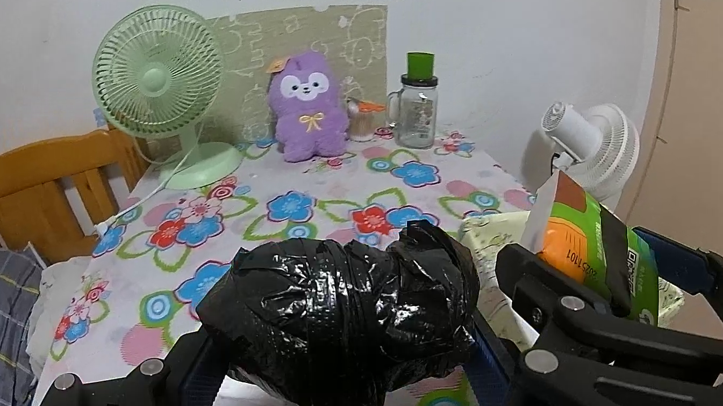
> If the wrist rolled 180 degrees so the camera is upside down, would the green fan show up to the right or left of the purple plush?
right
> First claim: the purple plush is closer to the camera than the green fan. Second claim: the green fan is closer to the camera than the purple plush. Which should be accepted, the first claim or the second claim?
the second claim
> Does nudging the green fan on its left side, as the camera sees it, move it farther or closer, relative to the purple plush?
closer
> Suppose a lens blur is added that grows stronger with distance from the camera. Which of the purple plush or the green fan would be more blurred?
the purple plush
